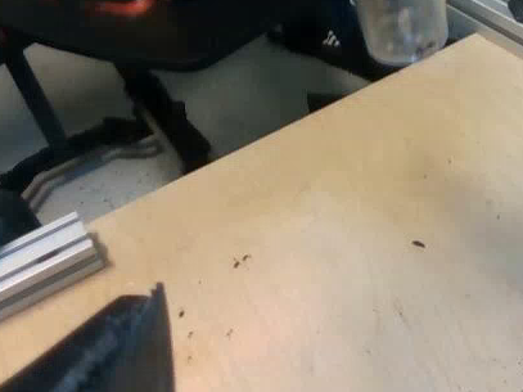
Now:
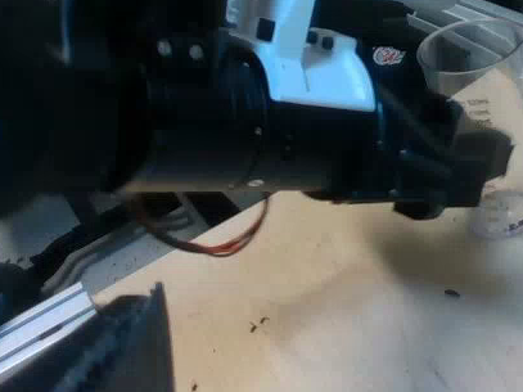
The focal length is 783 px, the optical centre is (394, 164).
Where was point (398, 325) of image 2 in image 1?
[368, 269]
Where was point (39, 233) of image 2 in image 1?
[4, 152]
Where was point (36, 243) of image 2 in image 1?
[2, 161]
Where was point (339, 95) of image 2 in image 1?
moved
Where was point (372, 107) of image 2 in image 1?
moved
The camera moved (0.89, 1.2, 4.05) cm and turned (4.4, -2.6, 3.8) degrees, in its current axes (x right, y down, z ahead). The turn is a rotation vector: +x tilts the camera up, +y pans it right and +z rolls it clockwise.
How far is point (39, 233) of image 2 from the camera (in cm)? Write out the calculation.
In image 1: (4, 152)
Lens distortion: small
Without the rotation = (4, 152) rotated by (-4.4, 2.6, -3.8) degrees = (48, 236)
Shift in x = 48 - 39 = 9 px, too small to triangulate
Depth by eye ≈ 189.9 cm
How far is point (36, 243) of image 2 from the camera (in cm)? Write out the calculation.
In image 1: (2, 161)
Lens distortion: too large to triangulate
Depth by eye ≈ 186.8 cm
